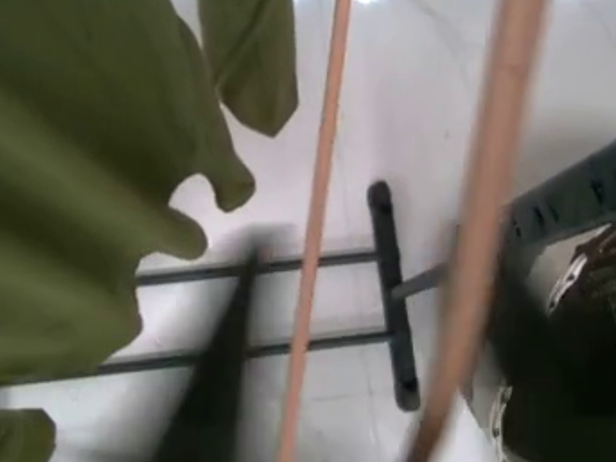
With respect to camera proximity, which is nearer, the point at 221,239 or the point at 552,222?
the point at 552,222

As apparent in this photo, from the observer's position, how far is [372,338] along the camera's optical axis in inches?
41.15

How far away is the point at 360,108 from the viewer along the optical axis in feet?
3.72

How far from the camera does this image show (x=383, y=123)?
1133 mm

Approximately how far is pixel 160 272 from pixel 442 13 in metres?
0.77

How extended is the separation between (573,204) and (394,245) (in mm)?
668

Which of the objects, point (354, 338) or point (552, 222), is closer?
point (552, 222)

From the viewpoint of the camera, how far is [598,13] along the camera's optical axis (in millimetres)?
1237

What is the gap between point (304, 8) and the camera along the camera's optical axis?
1149 mm

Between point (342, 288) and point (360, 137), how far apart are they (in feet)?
0.97

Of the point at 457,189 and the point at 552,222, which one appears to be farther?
the point at 457,189

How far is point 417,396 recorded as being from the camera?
100.6 cm

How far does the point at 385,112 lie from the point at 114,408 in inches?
29.15

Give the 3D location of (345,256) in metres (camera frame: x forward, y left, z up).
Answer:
(1.067, -0.069, -0.047)

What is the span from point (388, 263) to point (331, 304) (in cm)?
12.9

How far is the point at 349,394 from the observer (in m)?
1.03

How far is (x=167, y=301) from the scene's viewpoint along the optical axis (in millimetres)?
1029

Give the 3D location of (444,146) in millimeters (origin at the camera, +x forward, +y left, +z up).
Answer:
(1136, -268, 165)

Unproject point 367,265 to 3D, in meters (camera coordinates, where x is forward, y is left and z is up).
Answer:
(1.070, -0.110, -0.064)

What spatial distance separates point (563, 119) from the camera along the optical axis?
118.0cm

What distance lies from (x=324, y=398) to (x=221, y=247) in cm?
32.7
